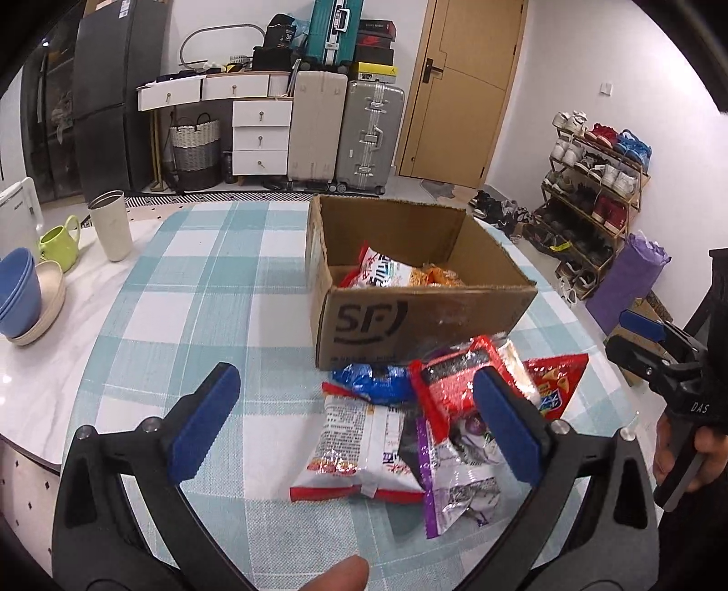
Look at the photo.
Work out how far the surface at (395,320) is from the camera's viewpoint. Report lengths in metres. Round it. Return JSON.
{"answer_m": 0.26}
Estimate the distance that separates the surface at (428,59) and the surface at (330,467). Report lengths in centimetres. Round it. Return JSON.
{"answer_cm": 291}
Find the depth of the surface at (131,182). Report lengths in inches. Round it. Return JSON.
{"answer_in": 63}
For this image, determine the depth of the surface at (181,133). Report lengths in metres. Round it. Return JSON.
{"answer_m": 1.51}
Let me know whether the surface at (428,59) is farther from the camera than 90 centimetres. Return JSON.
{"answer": true}
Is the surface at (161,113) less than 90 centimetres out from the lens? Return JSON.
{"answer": false}
